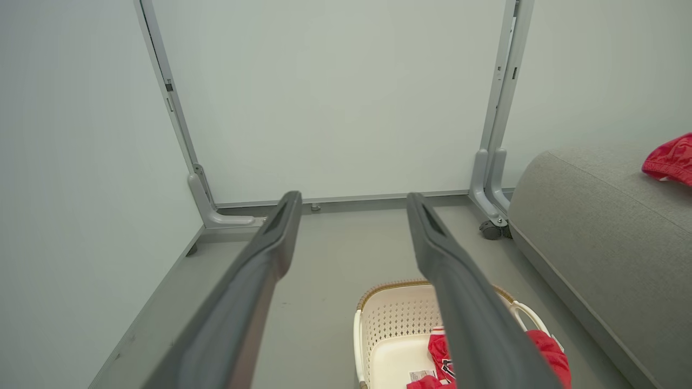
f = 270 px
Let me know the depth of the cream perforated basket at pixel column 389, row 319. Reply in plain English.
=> The cream perforated basket at pixel column 389, row 319 appears at a camera distance of 541 millimetres.
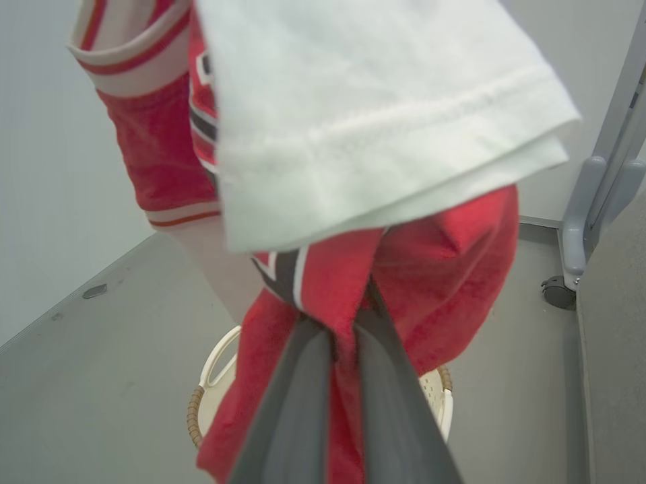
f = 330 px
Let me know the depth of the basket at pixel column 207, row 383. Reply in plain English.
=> The basket at pixel column 207, row 383 appears at a camera distance of 431 millimetres.
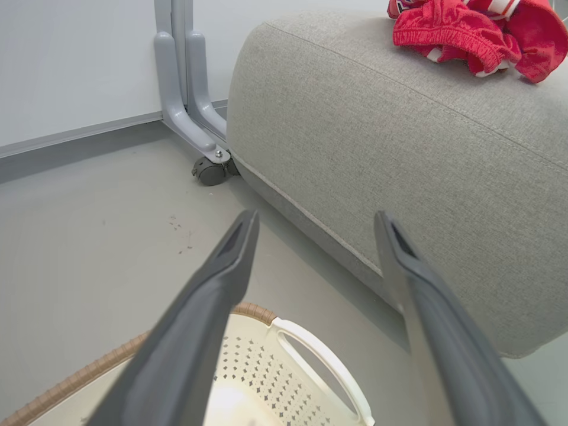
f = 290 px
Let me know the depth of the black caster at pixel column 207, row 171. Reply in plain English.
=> The black caster at pixel column 207, row 171 appears at a camera distance of 587 millimetres.
